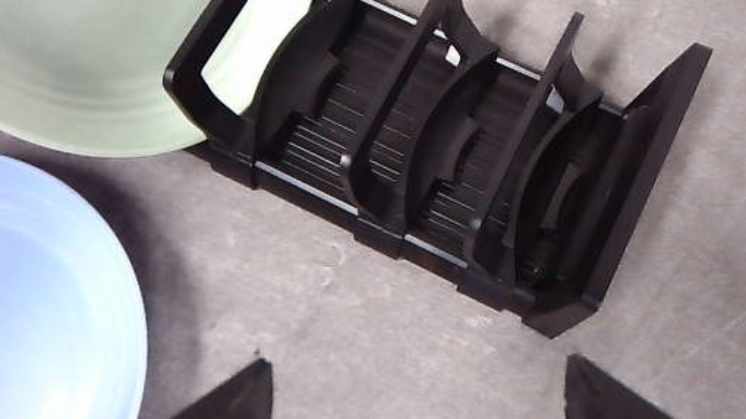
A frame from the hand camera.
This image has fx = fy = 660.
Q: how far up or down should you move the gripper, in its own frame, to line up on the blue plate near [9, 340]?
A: Move 85 mm down.
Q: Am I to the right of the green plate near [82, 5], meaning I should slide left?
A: yep
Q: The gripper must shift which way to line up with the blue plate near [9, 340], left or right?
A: left
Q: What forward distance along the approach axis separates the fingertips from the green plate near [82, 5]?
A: About 190 mm, forward only.
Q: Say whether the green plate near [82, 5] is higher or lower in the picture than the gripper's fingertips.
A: The green plate near [82, 5] is higher in the picture.
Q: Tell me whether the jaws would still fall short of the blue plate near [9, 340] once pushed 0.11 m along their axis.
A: yep
